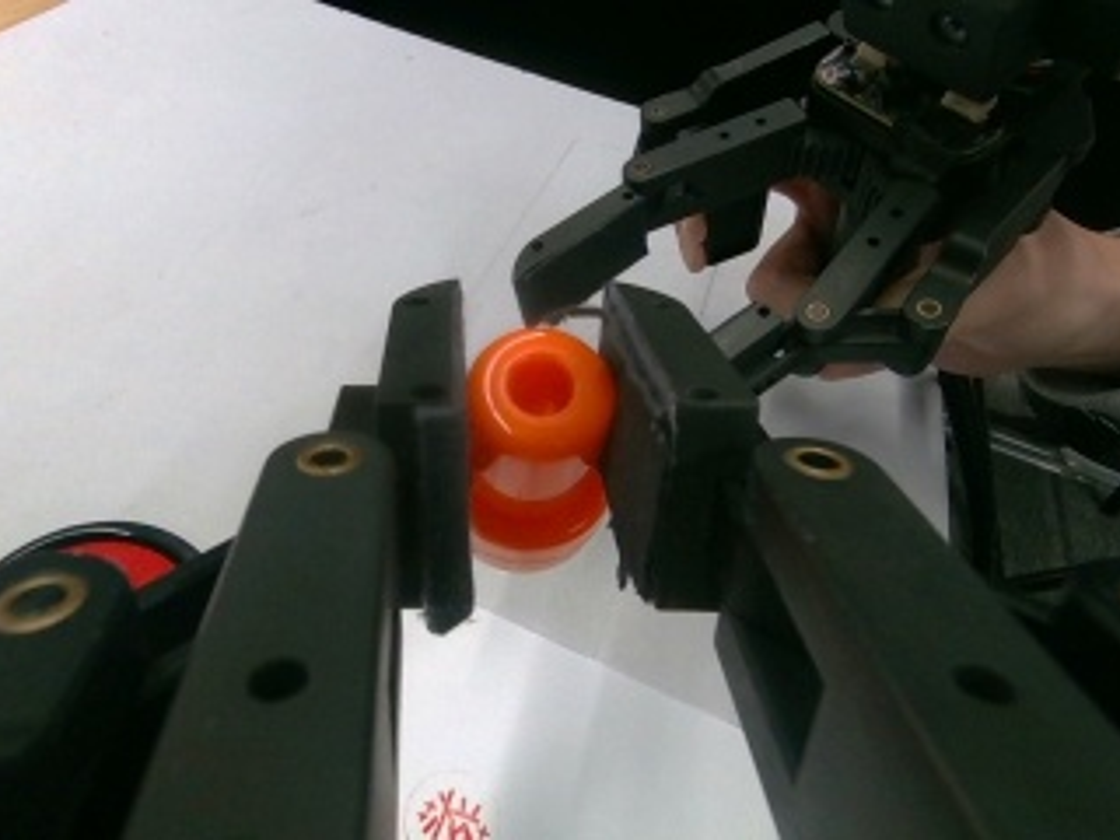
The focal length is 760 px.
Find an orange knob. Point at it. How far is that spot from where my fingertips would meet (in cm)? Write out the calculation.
Where the fingertips would meet: at (513, 387), depth: about 10.8 cm
Orange knob: at (537, 376), depth: about 10.2 cm
Forward = object depth - fingertip depth = 10.2 - 10.8 = -0.6 cm
Right of the fingertips: about 0.3 cm
Down from the fingertips: about -0.1 cm
Total distance = sqrt(forward^2 + right^2 + down^2) = sqrt((-0.6)^2 + 0.3^2 + (-0.1)^2) = 0.7 cm
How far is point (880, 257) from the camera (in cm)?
17.6
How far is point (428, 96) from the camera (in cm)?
42.5
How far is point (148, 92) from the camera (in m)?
0.38
